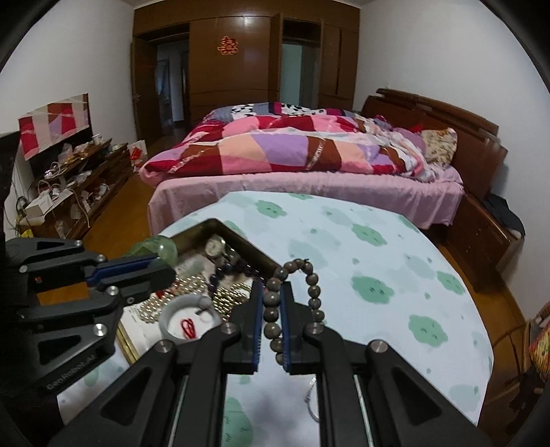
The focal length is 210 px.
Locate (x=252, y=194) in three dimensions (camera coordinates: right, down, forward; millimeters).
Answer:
(-35, -86, 441)

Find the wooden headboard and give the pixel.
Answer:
(446,110)

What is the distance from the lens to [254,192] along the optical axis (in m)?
0.45

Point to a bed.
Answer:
(310,189)

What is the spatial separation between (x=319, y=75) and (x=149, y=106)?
9.309ft

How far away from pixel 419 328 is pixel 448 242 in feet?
4.92

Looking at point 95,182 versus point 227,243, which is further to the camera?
point 95,182

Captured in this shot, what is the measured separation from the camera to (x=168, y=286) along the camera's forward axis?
0.430ft

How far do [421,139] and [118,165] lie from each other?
2791mm

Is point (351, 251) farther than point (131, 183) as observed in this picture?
No

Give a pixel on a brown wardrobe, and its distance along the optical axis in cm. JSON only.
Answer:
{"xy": [248, 69], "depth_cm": 240.9}

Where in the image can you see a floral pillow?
[440, 143]

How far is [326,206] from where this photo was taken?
42.1cm

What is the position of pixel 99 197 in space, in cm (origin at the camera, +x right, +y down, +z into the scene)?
(-152.7, -33.4, 143.2)

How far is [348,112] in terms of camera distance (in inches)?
78.15

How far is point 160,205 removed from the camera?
832 millimetres

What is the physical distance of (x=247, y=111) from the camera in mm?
1649

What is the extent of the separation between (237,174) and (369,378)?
0.88 m

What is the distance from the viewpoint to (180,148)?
90.9cm

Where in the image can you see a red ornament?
(227, 45)

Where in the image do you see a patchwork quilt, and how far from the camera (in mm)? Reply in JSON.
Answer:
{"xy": [275, 147], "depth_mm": 885}

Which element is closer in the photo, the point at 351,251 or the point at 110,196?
the point at 351,251

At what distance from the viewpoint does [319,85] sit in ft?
8.46
